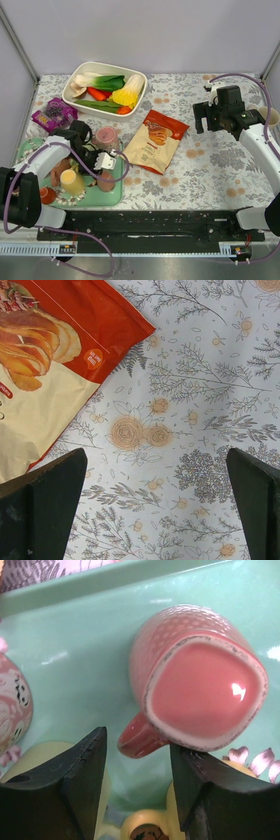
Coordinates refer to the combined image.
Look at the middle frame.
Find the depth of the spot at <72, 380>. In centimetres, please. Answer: 30.4 centimetres
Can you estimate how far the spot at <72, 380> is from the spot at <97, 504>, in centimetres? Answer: 16.7 centimetres
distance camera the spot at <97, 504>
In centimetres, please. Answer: 34.4 centimetres
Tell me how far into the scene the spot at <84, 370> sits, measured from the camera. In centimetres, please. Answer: 30.4 centimetres
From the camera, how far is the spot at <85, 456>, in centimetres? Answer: 15.2 centimetres
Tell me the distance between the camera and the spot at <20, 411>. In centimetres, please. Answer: 31.9 centimetres
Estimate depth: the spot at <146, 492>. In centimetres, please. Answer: 33.7 centimetres
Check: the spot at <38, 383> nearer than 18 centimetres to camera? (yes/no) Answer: no
